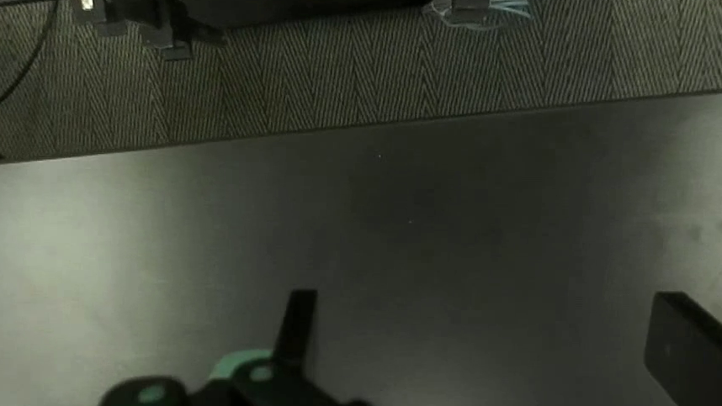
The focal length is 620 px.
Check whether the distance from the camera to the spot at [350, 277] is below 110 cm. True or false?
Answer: True
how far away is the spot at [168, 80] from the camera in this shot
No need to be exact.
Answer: Around 117 cm
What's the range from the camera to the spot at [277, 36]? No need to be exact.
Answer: Around 113 cm
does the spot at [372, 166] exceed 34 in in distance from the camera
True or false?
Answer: False
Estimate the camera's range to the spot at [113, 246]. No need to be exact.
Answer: Around 45 cm
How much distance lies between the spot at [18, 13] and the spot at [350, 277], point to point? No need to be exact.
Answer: Around 106 cm
